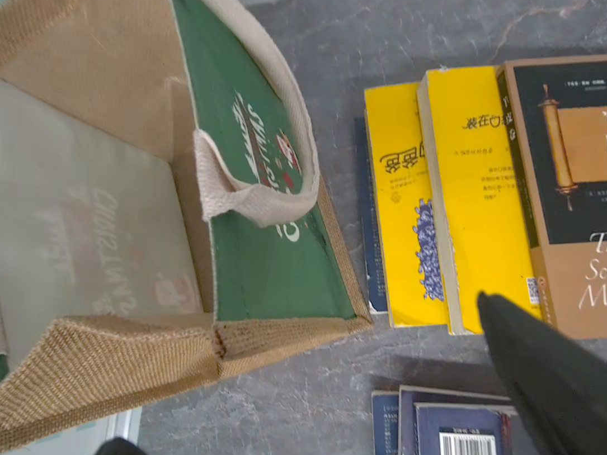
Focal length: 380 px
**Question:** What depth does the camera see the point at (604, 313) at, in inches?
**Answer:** About 12.1 inches

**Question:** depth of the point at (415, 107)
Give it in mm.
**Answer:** About 420 millimeters

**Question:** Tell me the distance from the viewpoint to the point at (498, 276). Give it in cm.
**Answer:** About 32.6 centimeters

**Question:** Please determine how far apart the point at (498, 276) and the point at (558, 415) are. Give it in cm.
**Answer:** About 27.6 centimeters

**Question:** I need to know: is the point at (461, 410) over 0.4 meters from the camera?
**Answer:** No

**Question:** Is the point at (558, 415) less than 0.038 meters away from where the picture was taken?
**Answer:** No

